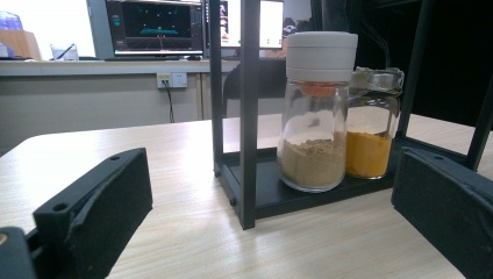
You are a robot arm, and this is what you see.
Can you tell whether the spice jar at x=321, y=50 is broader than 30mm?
yep
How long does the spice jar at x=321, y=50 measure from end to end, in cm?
close to 14.9cm
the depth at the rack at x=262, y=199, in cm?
It's roughly 25.9cm from the lens.
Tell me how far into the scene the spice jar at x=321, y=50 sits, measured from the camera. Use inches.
Close to 8.3in.
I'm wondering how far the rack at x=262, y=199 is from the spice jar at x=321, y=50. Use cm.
Roughly 15.1cm.
